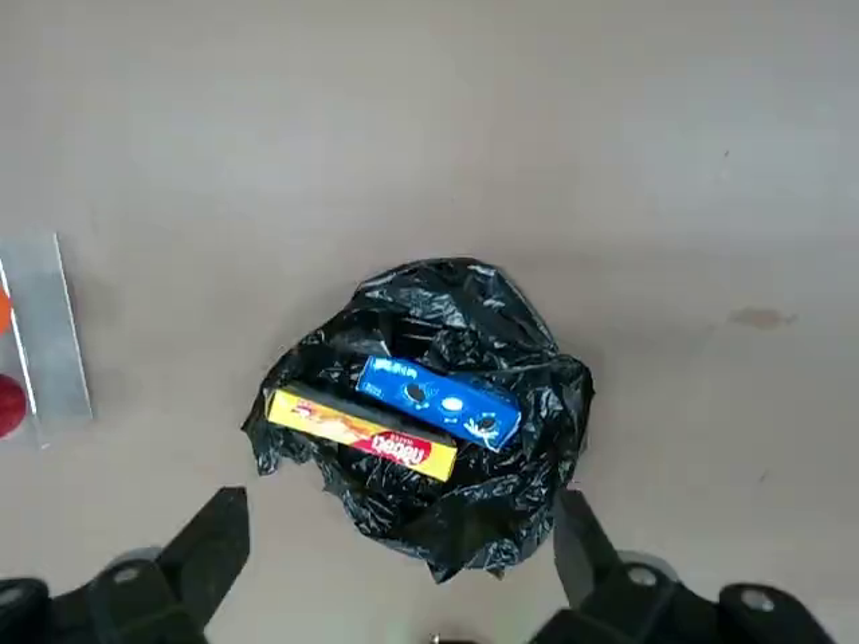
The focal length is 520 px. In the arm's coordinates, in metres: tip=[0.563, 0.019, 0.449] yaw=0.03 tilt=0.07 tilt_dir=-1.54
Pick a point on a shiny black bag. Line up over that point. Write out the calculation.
Shiny black bag: pixel (451, 315)
Where the gripper would land: (429, 306)
Offset right in the image ≈ 0.021 m
Offset up in the image ≈ -0.008 m
Image right, in the arm's axes = (cos(yaw), sin(yaw)) = (cos(0.03), sin(0.03)) = (1.000, 0.030)
Image up, in the arm's axes = (-sin(yaw), cos(yaw)) = (-0.030, 1.000)
Move = offset right × image right + offset up × image up = 0.021 × (1.000, 0.030) + (-0.008) × (-0.030, 1.000) = (0.021, -0.007) m
New position = tip + move = (0.563, 0.019) + (0.021, -0.007) = (0.584, 0.012) m
Length of the move = √(0.021² + (-0.007)²) = 0.022 m
Lined up already (within 0.02 m)? 0.022 ≥ 0.02, so no
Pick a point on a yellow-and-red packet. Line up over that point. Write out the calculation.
Yellow-and-red packet: pixel (424, 452)
Where the gripper would land: (429, 306)
Offset right in the image ≈ -0.007 m
Offset up in the image ≈ -0.153 m
Image right, in the arm's axes = (cos(yaw), sin(yaw)) = (cos(0.03), sin(0.03)) = (1.000, 0.030)
Image up, in the arm's axes = (-sin(yaw), cos(yaw)) = (-0.030, 1.000)
Move = offset right × image right + offset up × image up = -0.007 × (1.000, 0.030) + (-0.153) × (-0.030, 1.000) = (-0.002, -0.153) m
New position = tip + move = (0.563, 0.019) + (-0.002, -0.153) = (0.561, -0.134) m
Length of the move = √((-0.002)² + (-0.153)²) = 0.153 m
Lined up already (within 0.02 m)? 0.153 ≥ 0.02, so no
